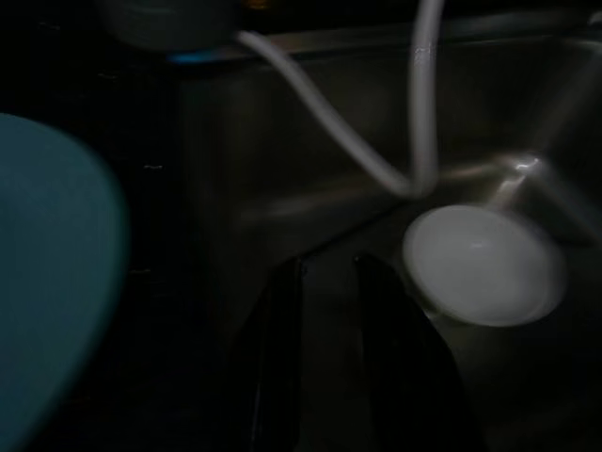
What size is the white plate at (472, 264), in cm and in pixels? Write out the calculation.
Real size ≈ 19.2 cm
Edges: (403, 257), (565, 275)
Apparent size = √((565 - 403)² + (275 - 257)²) = 163 px
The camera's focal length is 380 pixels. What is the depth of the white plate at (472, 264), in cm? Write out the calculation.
Distance from the camera = focal length · real size / apparent size = 380 · 19.2 / 163 = 44.8 cm
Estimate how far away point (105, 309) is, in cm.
14.6
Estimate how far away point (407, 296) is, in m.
0.09
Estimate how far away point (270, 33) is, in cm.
33.5
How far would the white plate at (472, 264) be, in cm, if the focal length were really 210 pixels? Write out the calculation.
Distance from the camera = focal length · real size / apparent size = 210 · 19.2 / 163 = 24.7 cm
